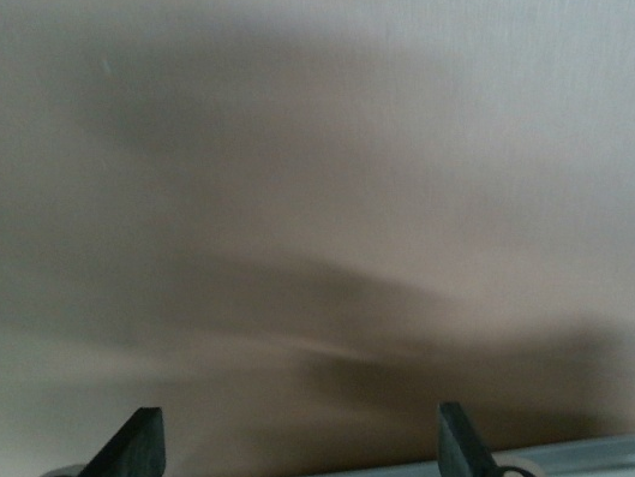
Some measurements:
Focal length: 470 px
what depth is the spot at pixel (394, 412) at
0.230 meters

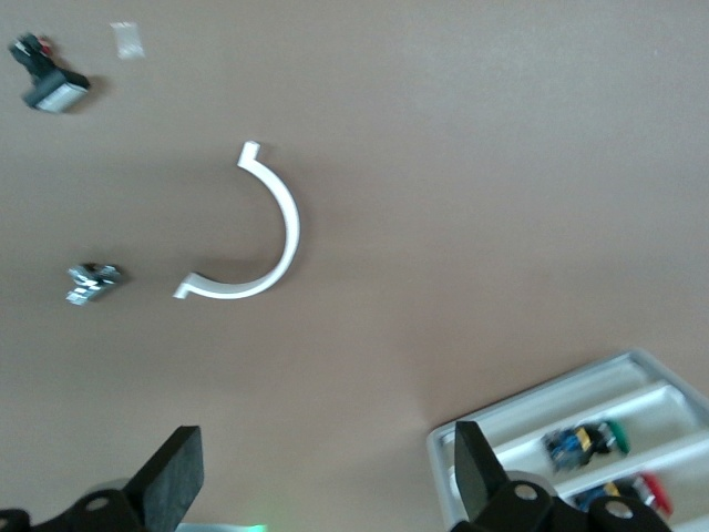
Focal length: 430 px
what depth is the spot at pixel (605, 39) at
0.414 meters

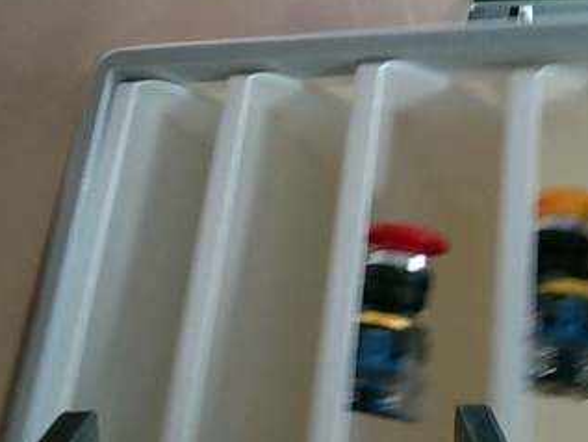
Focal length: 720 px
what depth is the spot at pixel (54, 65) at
0.360 meters

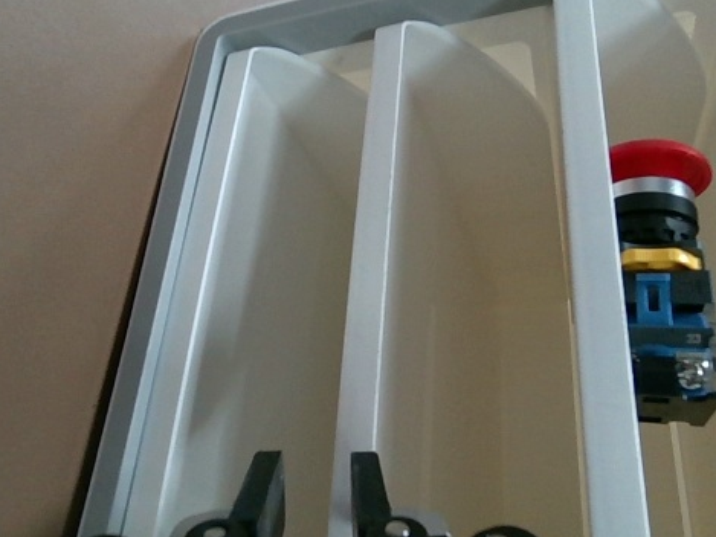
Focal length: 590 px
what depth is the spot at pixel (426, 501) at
0.229 meters

